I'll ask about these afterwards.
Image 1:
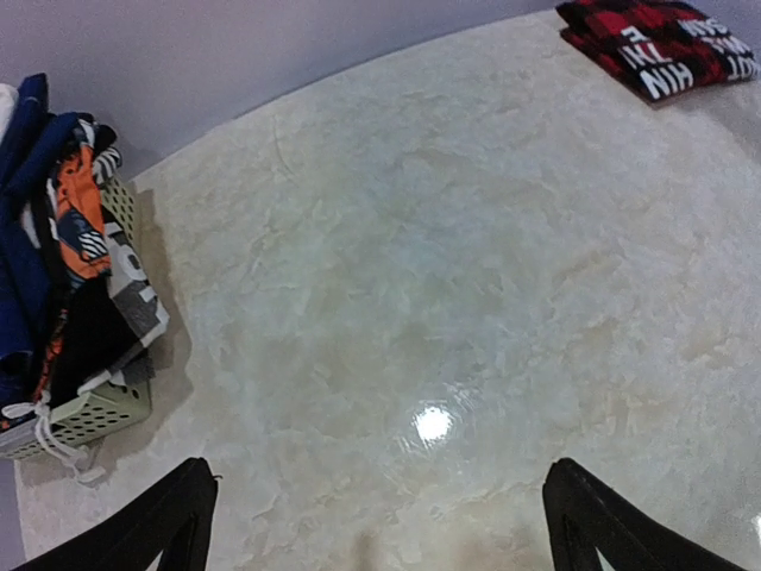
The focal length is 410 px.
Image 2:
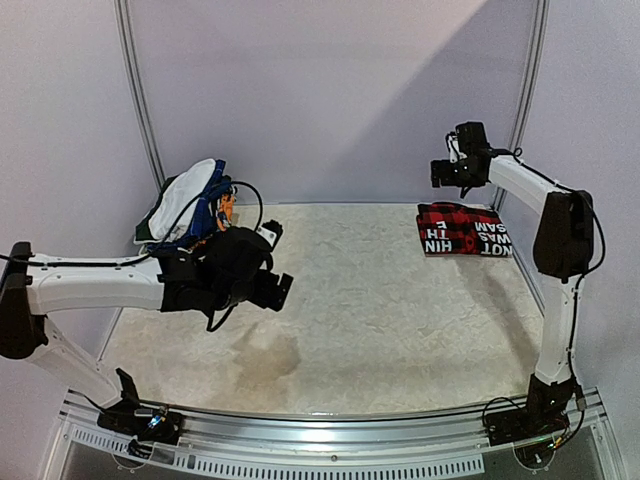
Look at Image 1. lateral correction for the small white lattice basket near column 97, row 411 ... left
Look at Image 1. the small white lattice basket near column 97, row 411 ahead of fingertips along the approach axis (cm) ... 12.0
